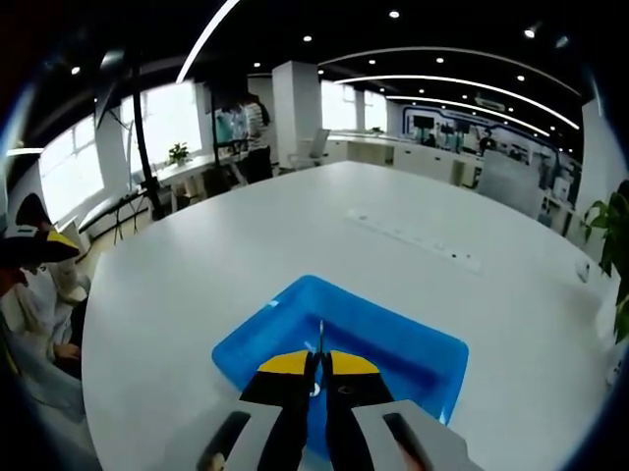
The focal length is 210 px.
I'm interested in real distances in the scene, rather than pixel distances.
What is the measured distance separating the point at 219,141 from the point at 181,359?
164.7cm

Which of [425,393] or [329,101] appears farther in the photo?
[329,101]

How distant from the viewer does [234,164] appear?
1.85 meters

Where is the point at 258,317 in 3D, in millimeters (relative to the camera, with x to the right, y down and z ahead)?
(-50, 58, 168)

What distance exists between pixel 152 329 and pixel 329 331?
0.23 metres

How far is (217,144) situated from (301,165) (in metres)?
0.96

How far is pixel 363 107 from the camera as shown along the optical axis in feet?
15.13

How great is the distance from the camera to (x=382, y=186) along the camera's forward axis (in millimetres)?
621

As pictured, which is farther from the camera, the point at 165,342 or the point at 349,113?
the point at 349,113

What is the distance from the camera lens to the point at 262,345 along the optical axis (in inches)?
6.69

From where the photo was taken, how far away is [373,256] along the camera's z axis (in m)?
0.31

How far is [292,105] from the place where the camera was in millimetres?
2886

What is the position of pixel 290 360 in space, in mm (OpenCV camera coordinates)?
(-13, 52, 88)

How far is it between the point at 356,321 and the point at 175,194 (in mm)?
1959

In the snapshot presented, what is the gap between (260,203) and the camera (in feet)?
1.73

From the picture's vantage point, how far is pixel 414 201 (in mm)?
512

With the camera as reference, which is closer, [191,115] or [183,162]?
[183,162]
